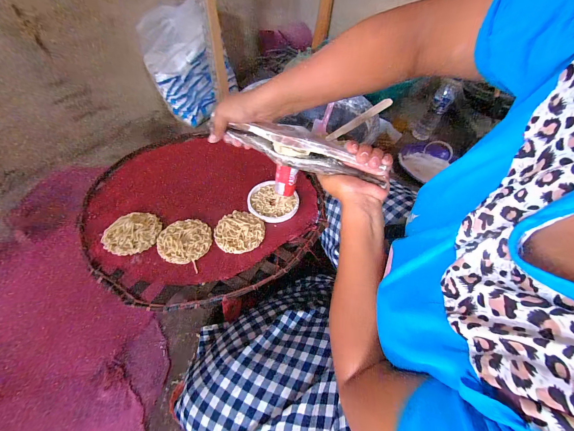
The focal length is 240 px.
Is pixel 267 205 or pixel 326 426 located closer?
pixel 326 426

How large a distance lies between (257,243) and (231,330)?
15.2cm

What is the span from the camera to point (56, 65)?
0.646 metres

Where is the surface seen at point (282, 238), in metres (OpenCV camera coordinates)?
(-0.008, 0.036, 0.386)

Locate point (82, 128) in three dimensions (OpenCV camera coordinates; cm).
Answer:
(-62.1, -26.4, 73.4)

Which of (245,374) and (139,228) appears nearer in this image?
(245,374)

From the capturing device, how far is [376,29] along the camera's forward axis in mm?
289

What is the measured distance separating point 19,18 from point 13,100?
18.7cm

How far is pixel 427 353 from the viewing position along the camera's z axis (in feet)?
0.585

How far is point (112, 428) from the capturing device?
395 millimetres

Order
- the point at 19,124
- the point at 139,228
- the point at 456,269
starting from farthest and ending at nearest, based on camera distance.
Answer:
the point at 19,124
the point at 139,228
the point at 456,269

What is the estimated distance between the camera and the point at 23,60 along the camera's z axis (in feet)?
1.956

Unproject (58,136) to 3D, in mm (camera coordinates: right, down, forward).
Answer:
(-664, -230, 700)

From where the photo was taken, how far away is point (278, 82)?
0.326 m

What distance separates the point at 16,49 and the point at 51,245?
0.481 meters

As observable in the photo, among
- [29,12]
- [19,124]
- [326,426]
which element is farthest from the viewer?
[19,124]

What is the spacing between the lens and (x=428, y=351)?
17.8 cm

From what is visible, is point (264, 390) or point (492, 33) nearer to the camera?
point (492, 33)

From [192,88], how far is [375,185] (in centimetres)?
80.1

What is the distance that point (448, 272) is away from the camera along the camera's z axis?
18.9 centimetres

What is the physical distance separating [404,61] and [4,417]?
0.778 meters

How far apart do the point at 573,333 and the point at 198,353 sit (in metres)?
0.503

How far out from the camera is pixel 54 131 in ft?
2.269
